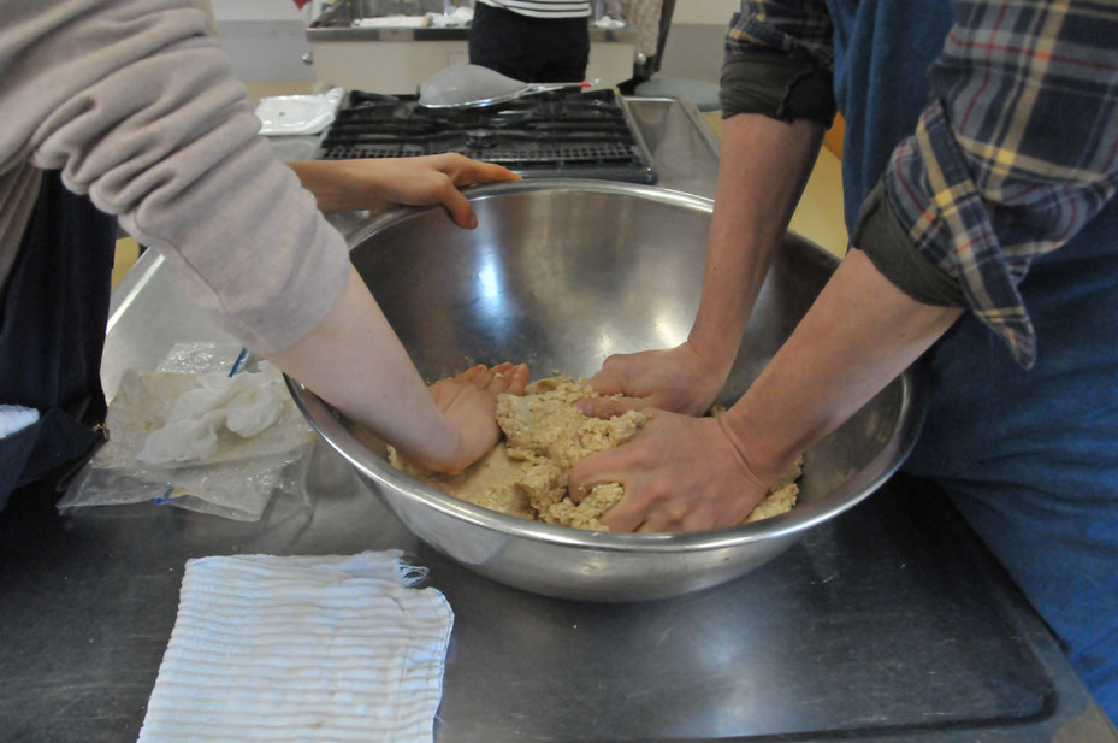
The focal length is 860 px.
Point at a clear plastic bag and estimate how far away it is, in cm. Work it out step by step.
Position in the image: (202, 478)
Opposite edges: (104, 447), (313, 452)
Size in the image = sqrt((313 - 104)^2 + (452 - 447)^2) = 209 px
True size: about 18.0 cm
Distance from the camera = focal length * true size / size in the image = 860 * 18.0 / 209 = 74.1 cm
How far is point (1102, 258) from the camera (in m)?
0.573
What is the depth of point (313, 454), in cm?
76.6
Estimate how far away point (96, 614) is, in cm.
63.7
